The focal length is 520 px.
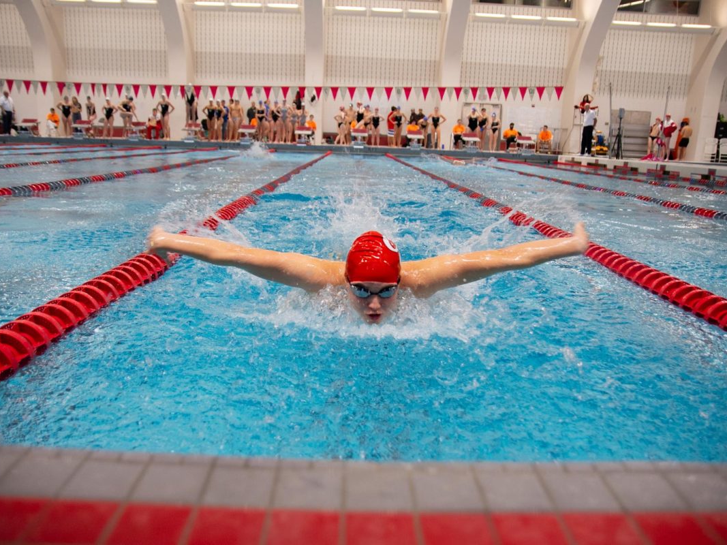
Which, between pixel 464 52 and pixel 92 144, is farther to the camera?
pixel 464 52

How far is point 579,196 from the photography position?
26.4 feet

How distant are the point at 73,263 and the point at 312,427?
8.44ft

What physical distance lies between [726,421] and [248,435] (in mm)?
1651

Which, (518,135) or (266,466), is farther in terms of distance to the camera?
(518,135)

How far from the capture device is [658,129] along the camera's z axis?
17.6m

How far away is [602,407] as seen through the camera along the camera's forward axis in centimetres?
193

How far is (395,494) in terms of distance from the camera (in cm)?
97

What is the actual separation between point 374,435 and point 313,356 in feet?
2.11

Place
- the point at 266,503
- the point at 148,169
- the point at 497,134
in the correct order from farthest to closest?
the point at 497,134
the point at 148,169
the point at 266,503

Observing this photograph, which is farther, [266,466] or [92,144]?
[92,144]

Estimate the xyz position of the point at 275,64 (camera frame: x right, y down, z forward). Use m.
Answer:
(-3.43, -8.11, 20.33)

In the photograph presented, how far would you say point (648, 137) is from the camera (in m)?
20.2

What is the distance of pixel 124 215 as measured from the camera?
5206 mm

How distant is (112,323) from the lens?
2529mm

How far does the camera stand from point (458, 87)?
1895cm

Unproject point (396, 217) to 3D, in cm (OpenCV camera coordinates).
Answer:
(37, -61, 580)

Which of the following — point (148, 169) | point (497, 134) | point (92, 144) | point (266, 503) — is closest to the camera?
point (266, 503)

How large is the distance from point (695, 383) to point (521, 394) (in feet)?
2.43

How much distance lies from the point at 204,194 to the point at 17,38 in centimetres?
1883

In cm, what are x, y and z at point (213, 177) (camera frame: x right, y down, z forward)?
(-255, -162, 888)

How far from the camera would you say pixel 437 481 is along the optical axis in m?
1.01

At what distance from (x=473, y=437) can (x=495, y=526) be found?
2.77ft
